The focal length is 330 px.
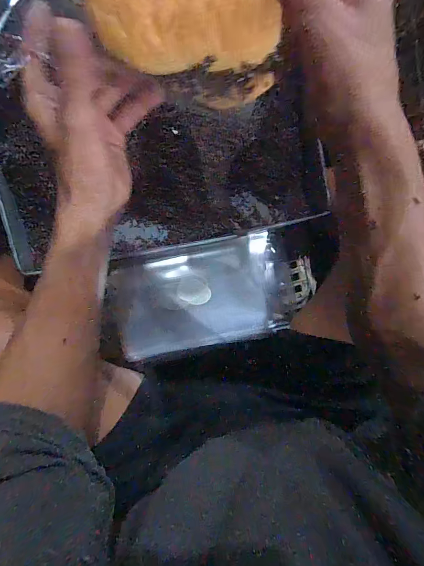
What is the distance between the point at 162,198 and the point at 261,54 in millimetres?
298

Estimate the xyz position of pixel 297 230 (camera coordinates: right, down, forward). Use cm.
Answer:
(13.4, -8.6, 52.1)

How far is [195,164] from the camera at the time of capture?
47.5 centimetres

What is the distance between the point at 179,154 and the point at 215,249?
0.15 metres

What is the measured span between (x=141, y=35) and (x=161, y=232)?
1.033 feet

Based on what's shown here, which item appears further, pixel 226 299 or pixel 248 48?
pixel 226 299

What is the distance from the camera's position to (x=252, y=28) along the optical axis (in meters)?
0.19

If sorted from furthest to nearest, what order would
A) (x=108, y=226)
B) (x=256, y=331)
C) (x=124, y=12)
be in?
(x=256, y=331)
(x=108, y=226)
(x=124, y=12)

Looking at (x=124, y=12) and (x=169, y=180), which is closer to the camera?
(x=124, y=12)

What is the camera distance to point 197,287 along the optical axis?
18.15 inches

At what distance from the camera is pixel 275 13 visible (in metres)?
0.19

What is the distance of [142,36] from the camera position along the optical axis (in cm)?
18.5

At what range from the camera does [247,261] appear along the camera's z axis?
0.47m

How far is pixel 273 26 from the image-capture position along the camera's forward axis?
18.9 cm

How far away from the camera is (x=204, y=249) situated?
469 mm

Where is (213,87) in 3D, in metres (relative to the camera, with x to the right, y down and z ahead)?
(0.000, -0.132, 0.215)

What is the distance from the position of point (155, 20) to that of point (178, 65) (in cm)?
2.5

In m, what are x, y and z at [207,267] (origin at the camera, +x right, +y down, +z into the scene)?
(-0.008, -0.024, 0.466)

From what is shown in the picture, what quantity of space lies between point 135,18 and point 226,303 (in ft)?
1.12

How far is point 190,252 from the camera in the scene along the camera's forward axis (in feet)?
1.52

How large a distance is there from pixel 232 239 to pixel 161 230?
10.9 centimetres

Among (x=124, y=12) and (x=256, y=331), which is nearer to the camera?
(x=124, y=12)

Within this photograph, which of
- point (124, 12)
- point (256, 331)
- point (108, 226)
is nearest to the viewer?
point (124, 12)
